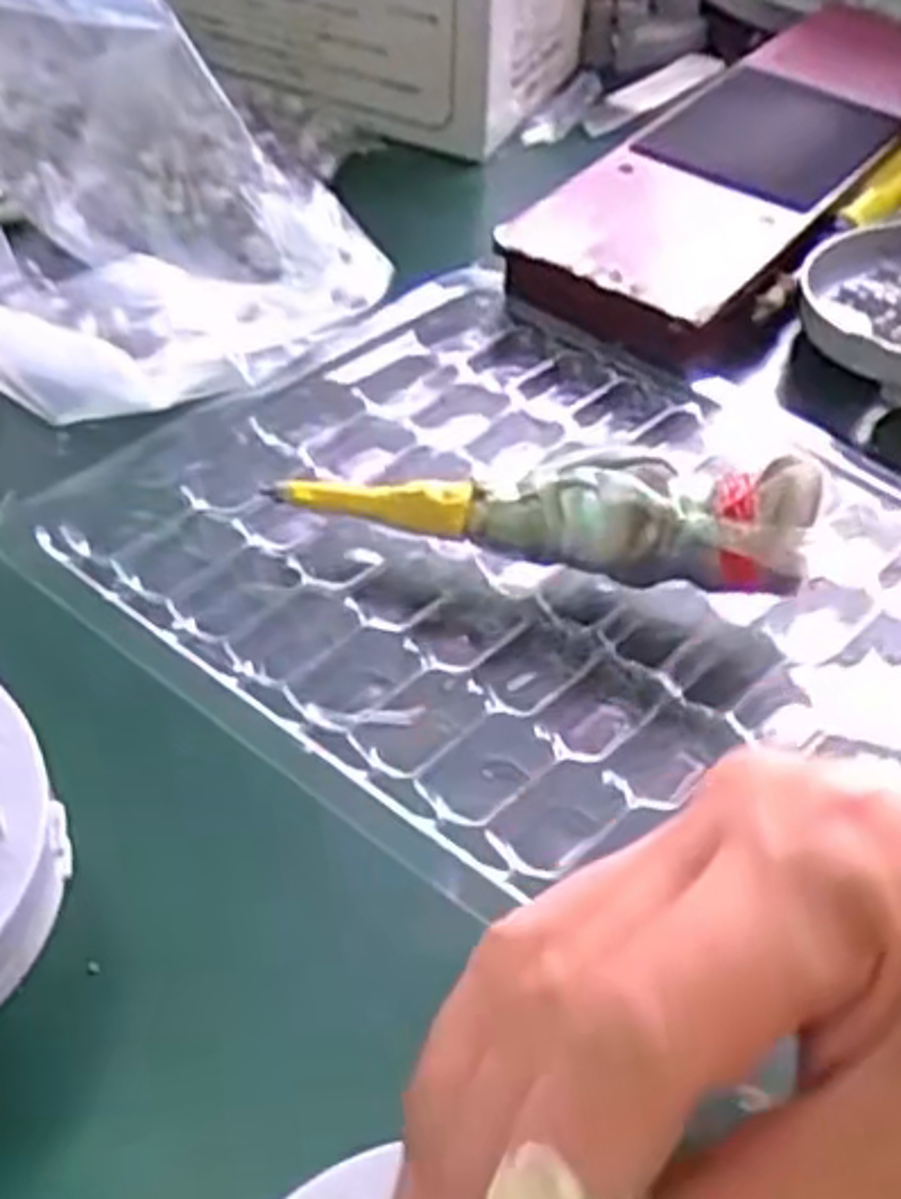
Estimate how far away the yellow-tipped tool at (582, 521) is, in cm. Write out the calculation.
Edge pixels: (271, 497), (816, 521)
Real size across the line of sight ~ 15.0 cm
Size in pixels = sqrt((816 - 271)**2 + (521 - 497)**2) = 546 px
Focal length ~ 1280 px
Distance = focal length * real size / size in pixels = 1280 * 15.0 / 546 = 35.2 cm
